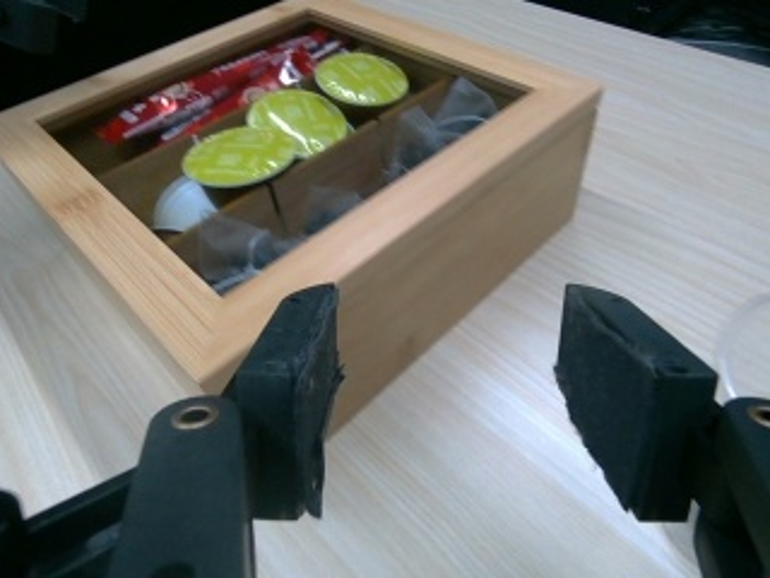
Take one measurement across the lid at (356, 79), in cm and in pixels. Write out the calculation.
Physical size ≈ 5.2 cm
Edge pixels: (316, 79), (405, 79)
Apparent size = 405 - 316 = 89 px
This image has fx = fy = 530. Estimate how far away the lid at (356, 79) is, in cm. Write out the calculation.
Depth = focal length × physical size / apparent size = 530 × 5.2 / 89 = 31.0 cm
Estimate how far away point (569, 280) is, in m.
0.289
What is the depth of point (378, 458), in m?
0.227
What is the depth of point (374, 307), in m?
0.206
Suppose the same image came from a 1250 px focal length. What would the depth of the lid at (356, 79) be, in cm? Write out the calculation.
Depth = focal length × physical size / apparent size = 1250 × 5.2 / 89 = 73.0 cm
